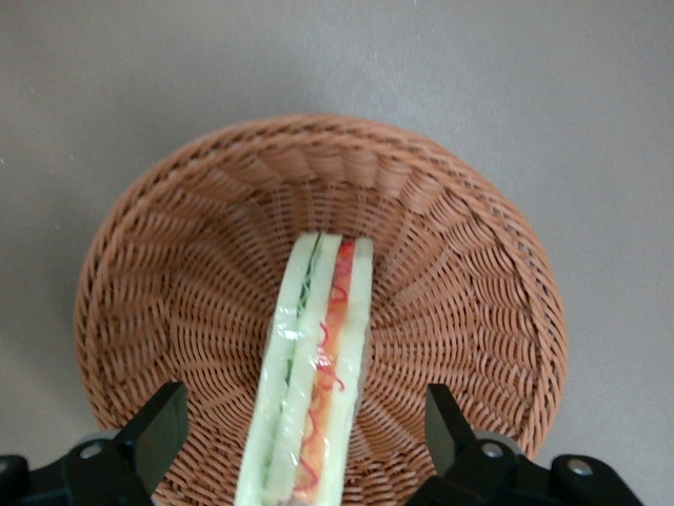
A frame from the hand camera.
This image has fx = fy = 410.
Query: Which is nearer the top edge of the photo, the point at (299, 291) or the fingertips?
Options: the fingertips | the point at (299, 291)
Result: the point at (299, 291)
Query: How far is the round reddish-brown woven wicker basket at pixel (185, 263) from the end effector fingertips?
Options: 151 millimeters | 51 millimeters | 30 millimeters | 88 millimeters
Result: 151 millimeters
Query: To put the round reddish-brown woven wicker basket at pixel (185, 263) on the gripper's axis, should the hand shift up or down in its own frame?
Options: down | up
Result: up
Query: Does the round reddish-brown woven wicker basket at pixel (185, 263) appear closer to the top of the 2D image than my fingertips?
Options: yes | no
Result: yes
